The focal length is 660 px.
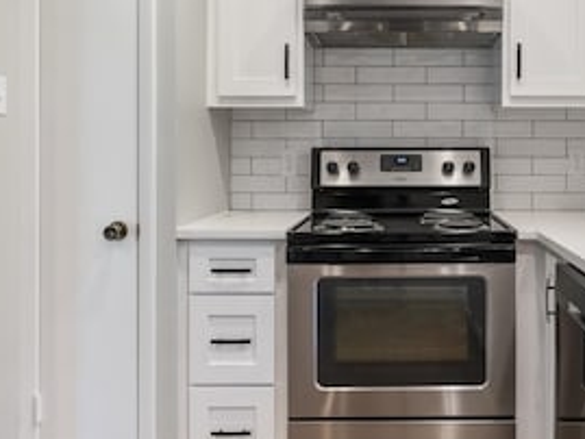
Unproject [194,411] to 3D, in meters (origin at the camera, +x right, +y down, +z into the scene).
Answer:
(-0.31, 0.64, 2.38)

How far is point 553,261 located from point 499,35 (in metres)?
0.98

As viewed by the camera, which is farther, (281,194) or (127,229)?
(281,194)

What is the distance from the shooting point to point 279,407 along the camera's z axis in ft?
7.64

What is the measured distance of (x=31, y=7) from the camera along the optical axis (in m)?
2.26

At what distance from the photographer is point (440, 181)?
8.77ft

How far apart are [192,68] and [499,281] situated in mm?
1309

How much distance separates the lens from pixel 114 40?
225 cm

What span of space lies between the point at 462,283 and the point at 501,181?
74cm

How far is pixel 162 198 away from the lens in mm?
2271

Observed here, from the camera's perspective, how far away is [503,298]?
2.13 meters

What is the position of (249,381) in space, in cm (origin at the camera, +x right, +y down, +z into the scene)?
(-13, 53, 234)

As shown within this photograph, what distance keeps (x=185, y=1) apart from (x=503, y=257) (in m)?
1.40

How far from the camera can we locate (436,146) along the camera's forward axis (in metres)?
2.70

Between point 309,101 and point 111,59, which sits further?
point 309,101

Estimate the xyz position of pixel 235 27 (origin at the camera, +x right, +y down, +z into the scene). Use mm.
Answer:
(-205, -741, 2515)

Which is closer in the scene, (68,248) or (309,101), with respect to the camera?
(68,248)

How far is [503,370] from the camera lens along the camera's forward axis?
84.7 inches

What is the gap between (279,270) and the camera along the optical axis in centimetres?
228

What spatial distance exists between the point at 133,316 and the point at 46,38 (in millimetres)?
959

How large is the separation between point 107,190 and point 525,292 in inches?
56.5
